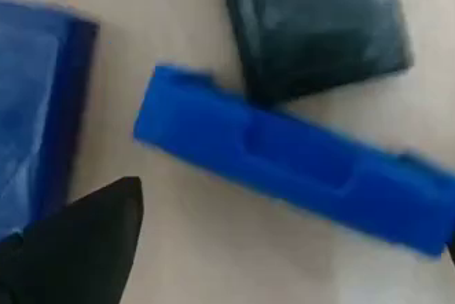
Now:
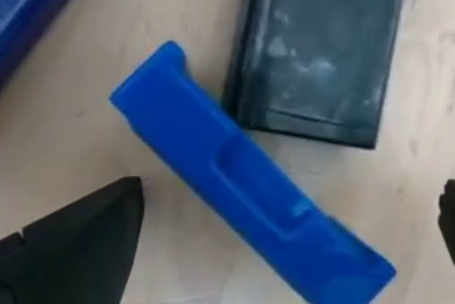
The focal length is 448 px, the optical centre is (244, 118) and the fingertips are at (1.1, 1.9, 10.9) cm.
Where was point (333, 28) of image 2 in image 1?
out of view
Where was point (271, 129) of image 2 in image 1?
[302, 93]
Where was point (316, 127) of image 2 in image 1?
[343, 72]
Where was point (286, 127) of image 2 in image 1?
[314, 84]
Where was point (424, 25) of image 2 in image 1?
out of view
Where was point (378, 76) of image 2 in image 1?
out of view
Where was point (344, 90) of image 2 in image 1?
[354, 25]
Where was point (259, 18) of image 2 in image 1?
out of view
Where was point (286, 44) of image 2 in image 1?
[279, 9]
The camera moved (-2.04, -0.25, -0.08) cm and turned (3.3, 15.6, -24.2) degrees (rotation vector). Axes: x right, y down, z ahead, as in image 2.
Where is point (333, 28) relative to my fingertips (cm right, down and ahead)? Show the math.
Match in image 1: out of view, so can't triangulate
Depth by eye ≈ 10.1 cm
Right of the camera = (x − centre x) × depth ÷ focal length = (333 − 244) × 10.1 ÷ 448 = 2.0 cm
Down from the camera = (y − centre y) × depth ÷ focal length = (28 − 118) × 10.1 ÷ 448 = -2.0 cm
Offset = (right, down, depth) − fingertips = (2.0, -2.0, 10.1) − (1.1, 1.9, 10.9) = (0.9, -3.9, -0.8) cm
Between the fingers? no
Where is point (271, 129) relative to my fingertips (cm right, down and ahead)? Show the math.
Match in image 1: (302, 93)
Lens distortion: small
Corrected for the turn = (302, 93) rotated by (-3.3, -15.6, 24.2) degrees = (183, 119)
Shift in x = 183 − 271 = -88 px
Pixels from centre = 183 − 244 = -61 px
Depth = (focal length × move right − pixels from centre × move ahead) ÷ shift = (448 × (-2.04) − (-61) × (-0.08)) ÷ (-88) = (-913.92 − 4.88) ÷ (-88) = -918.8 ÷ (-88) = 10.4 cm
Right of the camera = (x − centre x) × depth ÷ focal length = (271 − 244) × 10.4 ÷ 448 = 0.6 cm
Down from the camera = (y − centre y) × depth ÷ focal length = (129 − 118) × 10.4 ÷ 448 = 0.3 cm
Offset = (right, down, depth) − fingertips = (0.6, 0.3, 10.4) − (1.1, 1.9, 10.9) = (-0.5, -1.6, -0.5) cm
Between the fingers? maybe
